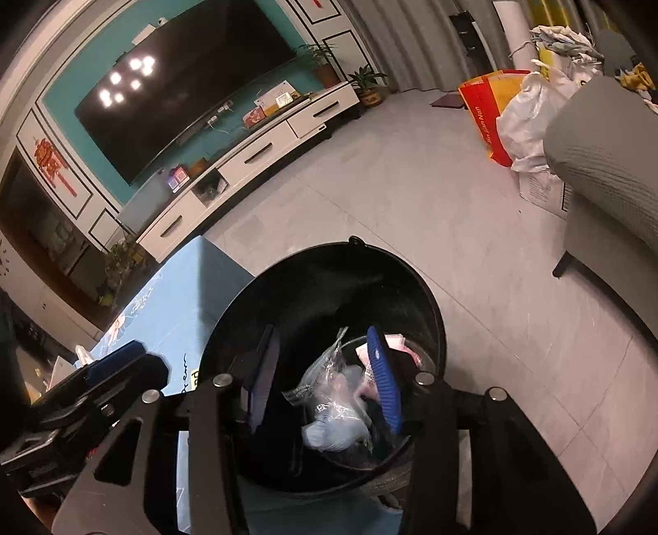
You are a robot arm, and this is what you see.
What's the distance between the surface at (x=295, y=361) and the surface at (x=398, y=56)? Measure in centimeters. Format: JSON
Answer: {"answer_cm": 244.0}
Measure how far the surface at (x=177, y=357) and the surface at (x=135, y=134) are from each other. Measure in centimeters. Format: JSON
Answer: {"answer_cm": 199.6}
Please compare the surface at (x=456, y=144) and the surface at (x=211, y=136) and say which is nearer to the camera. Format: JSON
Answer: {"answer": "surface at (x=456, y=144)"}
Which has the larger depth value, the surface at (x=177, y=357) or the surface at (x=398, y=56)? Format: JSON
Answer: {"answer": "surface at (x=398, y=56)"}
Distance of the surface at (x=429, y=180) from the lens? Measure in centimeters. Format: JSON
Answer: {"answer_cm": 91.5}
